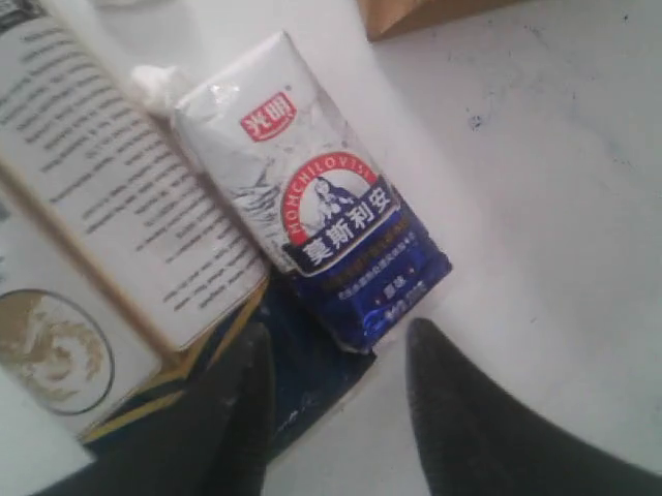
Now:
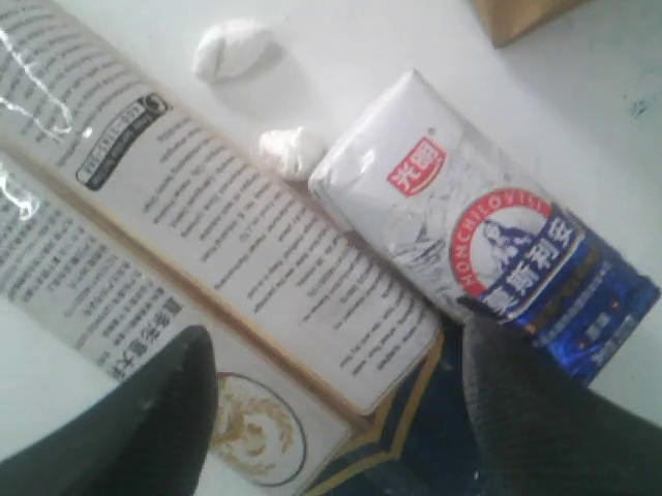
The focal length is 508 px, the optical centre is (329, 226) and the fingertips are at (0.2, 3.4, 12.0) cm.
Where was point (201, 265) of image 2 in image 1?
[40, 175]
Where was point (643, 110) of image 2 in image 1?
[479, 124]
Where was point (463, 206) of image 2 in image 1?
[302, 161]
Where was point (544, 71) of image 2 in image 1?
[406, 72]
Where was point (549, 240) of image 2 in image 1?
[368, 204]
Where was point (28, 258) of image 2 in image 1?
out of view
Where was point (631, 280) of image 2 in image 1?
[428, 252]
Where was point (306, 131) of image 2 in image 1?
[181, 72]
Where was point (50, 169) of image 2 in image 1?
out of view
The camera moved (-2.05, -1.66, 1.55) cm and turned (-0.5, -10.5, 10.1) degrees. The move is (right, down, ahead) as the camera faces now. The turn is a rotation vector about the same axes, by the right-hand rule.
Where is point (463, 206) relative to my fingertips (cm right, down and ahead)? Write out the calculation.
Same point in image 1: (302, 161)
Lens distortion: small
Corrected for the turn = (302, 161) rotated by (0.5, 10.5, -10.1) degrees = (384, 154)
Parallax in x = 384 - 463 = -79 px
Pixels from centre = 384 - 329 = 55 px
Depth = (focal length · move right - pixels from centre · move ahead) / parallax = (508 · (-2.05) - 55 · 1.55) / (-79) = (-1041.4 - 85.25) / (-79) = -1126.65 / (-79) = 14.3 cm
Right of the camera = (x - centre x) · depth / focal length = (463 - 329) · 14.3 / 508 = 3.8 cm
Down from the camera = (y - centre y) · depth / focal length = (206 - 226) · 14.3 / 508 = -0.6 cm
From the fingertips = (right, down, depth) - fingertips = (3.8, -0.6, 14.3) - (0.2, 3.4, 12.0) = (3.6, -4.0, 2.3) cm
Between the fingers? no
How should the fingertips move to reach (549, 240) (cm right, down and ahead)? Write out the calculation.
Same point in image 1: (368, 204)
Lens distortion: small
Corrected for the turn = (368, 204) rotated by (0.5, 10.5, -10.1) degrees = (459, 184)
Parallax in x = 459 - 549 = -90 px
Pixels from centre = 459 - 329 = 130 px
Depth = (focal length · move right - pixels from centre · move ahead) / parallax = (508 · (-2.05) - 130 · 1.55) / (-90) = (-1041.4 - 201.5) / (-90) = -1242.9 / (-90) = 13.8 cm
Right of the camera = (x - centre x) · depth / focal length = (549 - 329) · 13.8 / 508 = 6.0 cm
Down from the camera = (y - centre y) · depth / focal length = (240 - 226) · 13.8 / 508 = 0.4 cm
From the fingertips = (right, down, depth) - fingertips = (6.0, 0.4, 13.8) - (0.2, 3.4, 12.0) = (5.8, -3.0, 1.8) cm
Between the fingers? no
